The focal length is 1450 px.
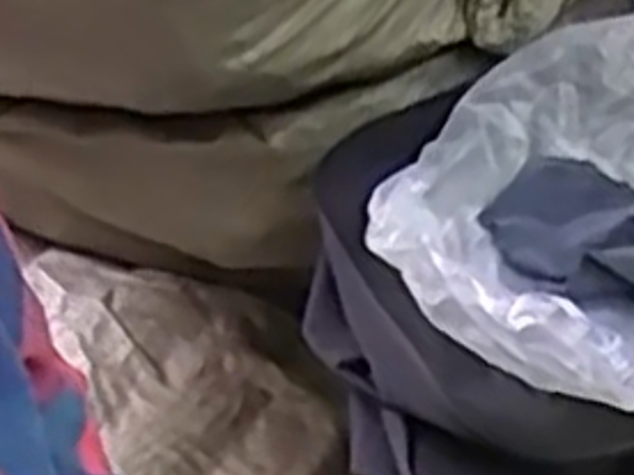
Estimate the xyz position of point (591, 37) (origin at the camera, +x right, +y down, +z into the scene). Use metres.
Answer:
(0.211, -0.153, 1.113)

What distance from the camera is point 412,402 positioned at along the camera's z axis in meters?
0.959

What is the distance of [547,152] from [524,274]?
133mm

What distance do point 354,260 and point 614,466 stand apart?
0.806 feet

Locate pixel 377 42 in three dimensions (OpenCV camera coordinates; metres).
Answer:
(0.052, -0.164, 1.238)

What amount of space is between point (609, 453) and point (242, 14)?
0.452 m

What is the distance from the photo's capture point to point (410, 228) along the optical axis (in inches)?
40.94

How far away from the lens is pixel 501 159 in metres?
1.093

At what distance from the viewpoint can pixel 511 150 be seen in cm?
110.1

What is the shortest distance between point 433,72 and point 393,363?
1.368 feet

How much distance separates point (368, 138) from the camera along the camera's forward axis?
1.160 meters

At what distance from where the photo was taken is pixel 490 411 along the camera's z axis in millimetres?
926

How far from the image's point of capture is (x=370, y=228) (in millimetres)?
1036

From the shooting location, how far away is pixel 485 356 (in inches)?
37.57

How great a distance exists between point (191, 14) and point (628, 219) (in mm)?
379

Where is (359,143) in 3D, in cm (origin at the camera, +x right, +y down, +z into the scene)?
(3.4, -7.4, 116.0)

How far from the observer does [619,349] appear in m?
0.924
